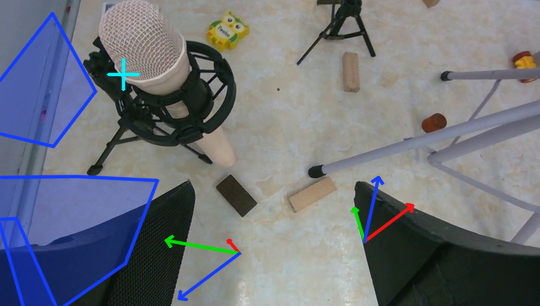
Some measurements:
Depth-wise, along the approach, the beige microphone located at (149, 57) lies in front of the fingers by 7.3 centimetres.
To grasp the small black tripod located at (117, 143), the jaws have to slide left.
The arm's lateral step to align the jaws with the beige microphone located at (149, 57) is 7.8 centimetres to the left.
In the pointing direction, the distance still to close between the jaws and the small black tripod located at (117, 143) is 18.1 centimetres.
